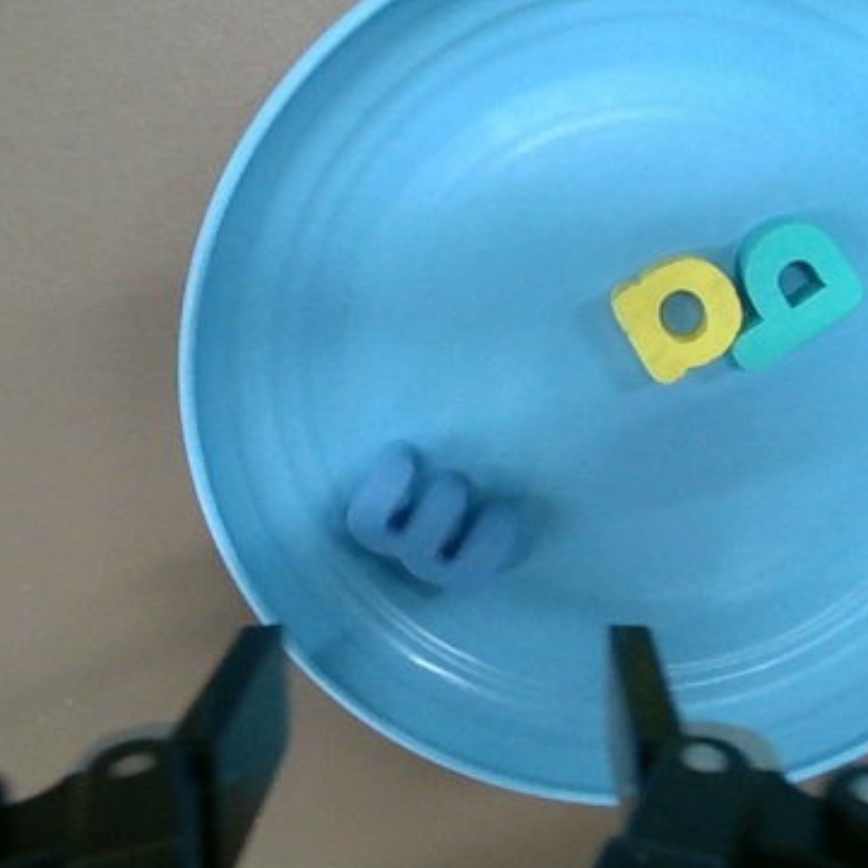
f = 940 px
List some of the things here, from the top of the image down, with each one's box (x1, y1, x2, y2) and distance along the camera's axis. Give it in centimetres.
green letter: [733, 221, 863, 370]; 20.2 cm
yellow letter: [611, 255, 743, 382]; 20.2 cm

